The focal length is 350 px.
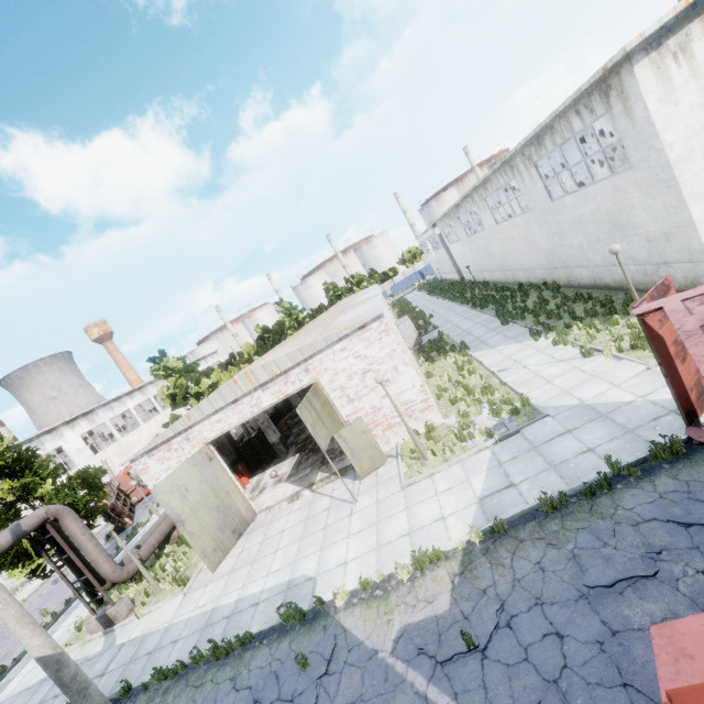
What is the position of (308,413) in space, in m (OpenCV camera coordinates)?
(-1.48, 2.08, 12.01)

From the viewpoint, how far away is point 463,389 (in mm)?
15203

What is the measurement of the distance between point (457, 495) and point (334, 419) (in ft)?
18.2

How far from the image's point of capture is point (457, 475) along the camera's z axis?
34.5ft

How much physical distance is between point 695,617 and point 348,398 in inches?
467

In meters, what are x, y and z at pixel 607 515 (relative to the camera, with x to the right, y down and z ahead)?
(5.01, 3.20, 6.89)

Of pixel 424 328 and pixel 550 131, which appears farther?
pixel 424 328

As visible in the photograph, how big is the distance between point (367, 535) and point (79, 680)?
8.20 metres

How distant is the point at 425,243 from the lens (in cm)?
5569

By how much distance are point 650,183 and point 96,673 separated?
24104 mm

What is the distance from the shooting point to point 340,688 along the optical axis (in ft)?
22.0

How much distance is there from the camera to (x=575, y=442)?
9.09 metres

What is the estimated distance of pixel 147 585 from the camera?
49.9ft

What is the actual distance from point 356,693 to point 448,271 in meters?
48.7

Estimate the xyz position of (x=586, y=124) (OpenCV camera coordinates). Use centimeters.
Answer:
(855, -827, 1282)

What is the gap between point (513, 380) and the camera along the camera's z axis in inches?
550

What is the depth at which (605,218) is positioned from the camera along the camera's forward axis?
1441cm

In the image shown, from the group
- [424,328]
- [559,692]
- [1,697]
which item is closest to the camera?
[559,692]

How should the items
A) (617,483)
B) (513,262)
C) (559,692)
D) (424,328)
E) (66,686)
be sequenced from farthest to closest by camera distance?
(424,328), (513,262), (66,686), (617,483), (559,692)

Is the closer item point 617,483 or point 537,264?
point 617,483

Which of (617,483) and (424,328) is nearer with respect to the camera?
(617,483)

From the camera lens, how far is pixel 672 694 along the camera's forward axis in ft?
7.27

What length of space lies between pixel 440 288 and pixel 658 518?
41359mm
